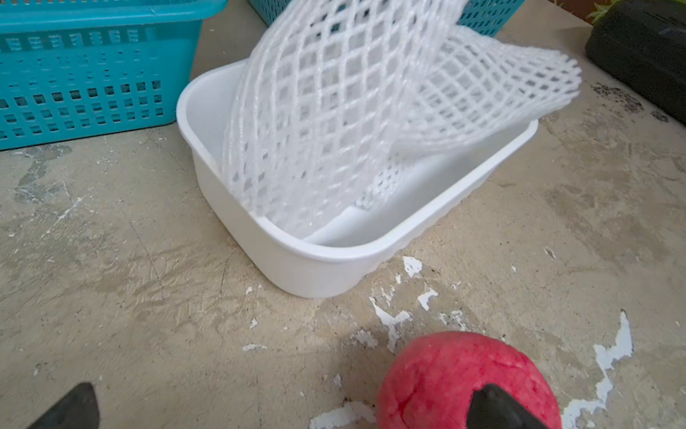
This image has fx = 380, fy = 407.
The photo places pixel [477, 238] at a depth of 11.8 inches.
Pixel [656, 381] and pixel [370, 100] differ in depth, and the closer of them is pixel [370, 100].
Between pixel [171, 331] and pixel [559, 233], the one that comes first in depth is pixel [171, 331].
